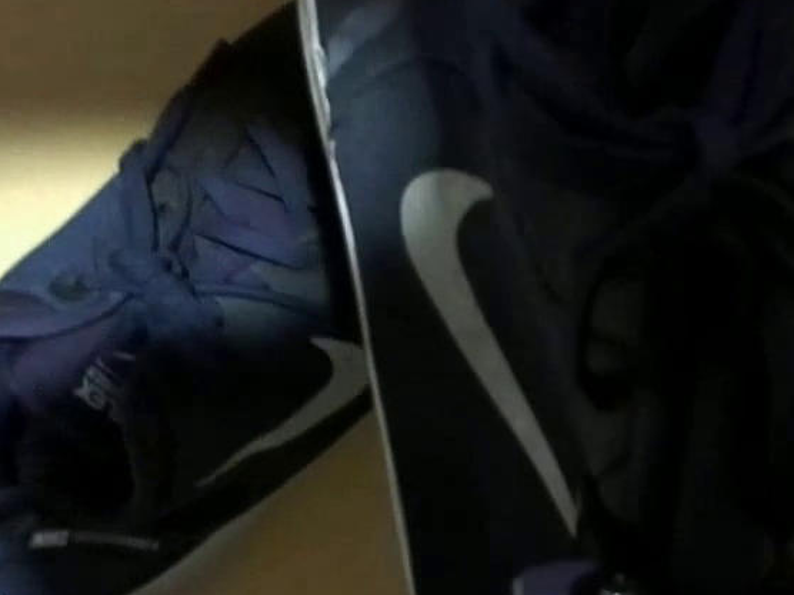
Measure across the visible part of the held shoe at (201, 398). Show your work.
Physical size ≈ 11.1 cm
Endpoints: (40, 244), (289, 482)
Size in the image = √((289 - 40)² + (482 - 244)²) = 344 px
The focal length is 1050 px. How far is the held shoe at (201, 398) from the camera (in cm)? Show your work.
Distance from the camera = focal length · physical size / size in the image = 1050 · 11.1 / 344 = 33.9 cm
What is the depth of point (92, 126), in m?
0.378
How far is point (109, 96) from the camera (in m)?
0.375
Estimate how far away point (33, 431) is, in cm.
33.9
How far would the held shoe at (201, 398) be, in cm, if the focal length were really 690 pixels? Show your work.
Distance from the camera = focal length · physical size / size in the image = 690 · 11.1 / 344 = 22.3 cm
